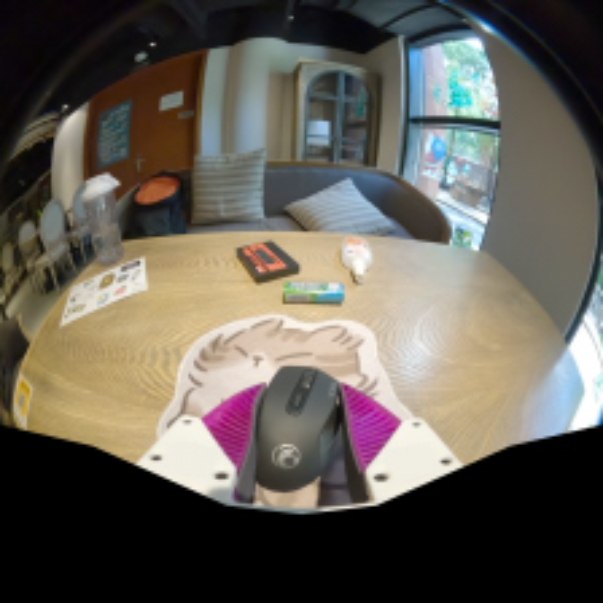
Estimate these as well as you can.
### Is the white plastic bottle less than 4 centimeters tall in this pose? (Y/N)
Y

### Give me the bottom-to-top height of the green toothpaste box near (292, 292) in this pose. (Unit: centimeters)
2 centimeters

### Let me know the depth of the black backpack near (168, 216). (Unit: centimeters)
104 centimeters

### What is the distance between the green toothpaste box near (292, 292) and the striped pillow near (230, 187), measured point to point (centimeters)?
111 centimeters

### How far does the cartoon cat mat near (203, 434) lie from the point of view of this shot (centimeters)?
8 centimeters

